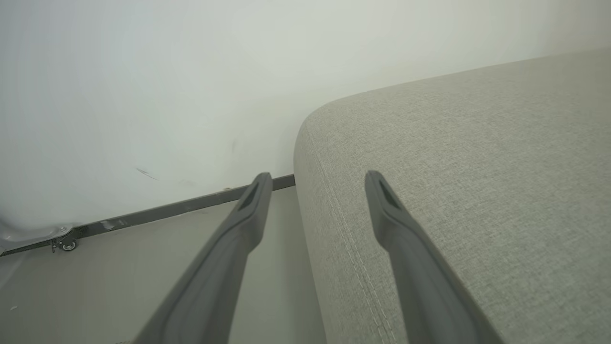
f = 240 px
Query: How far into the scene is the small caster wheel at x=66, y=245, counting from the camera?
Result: 27.5 inches
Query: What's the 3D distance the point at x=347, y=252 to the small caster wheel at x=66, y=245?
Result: 36.6 inches
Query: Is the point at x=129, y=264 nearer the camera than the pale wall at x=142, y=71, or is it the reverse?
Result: The pale wall at x=142, y=71
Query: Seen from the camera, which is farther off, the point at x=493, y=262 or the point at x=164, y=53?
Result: The point at x=164, y=53
